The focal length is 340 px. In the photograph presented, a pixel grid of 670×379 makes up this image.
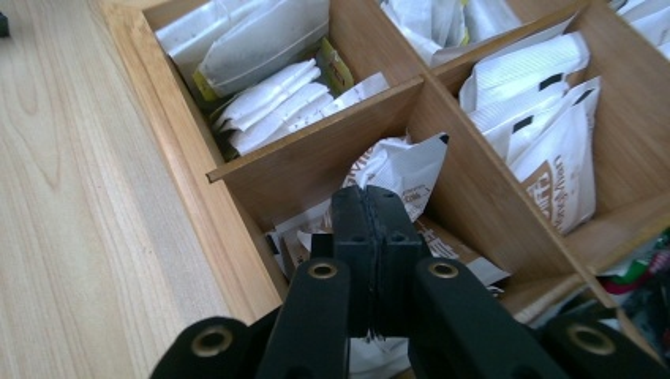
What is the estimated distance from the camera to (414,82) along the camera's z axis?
10.5 cm

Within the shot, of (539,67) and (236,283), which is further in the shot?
(539,67)

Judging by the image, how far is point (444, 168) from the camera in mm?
111

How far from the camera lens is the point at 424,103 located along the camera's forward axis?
0.11 m

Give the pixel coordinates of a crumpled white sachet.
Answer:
(406, 168)

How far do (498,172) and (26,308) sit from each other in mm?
199

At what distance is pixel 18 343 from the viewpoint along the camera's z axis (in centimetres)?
14.6

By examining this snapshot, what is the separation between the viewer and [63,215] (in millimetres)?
166

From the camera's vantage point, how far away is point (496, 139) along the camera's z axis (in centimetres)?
11.4

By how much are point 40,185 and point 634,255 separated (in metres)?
0.24

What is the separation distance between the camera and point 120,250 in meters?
0.16

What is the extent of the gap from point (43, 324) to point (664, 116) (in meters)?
0.25

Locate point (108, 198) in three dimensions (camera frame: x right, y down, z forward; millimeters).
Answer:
(-112, 4, 169)

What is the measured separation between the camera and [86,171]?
0.17m

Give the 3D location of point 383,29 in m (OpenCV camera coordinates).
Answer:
(0.016, -0.053, 0.114)

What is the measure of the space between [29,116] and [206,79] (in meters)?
0.13

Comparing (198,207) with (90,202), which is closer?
(198,207)

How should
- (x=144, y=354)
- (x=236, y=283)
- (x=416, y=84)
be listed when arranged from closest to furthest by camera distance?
(x=236, y=283) < (x=416, y=84) < (x=144, y=354)
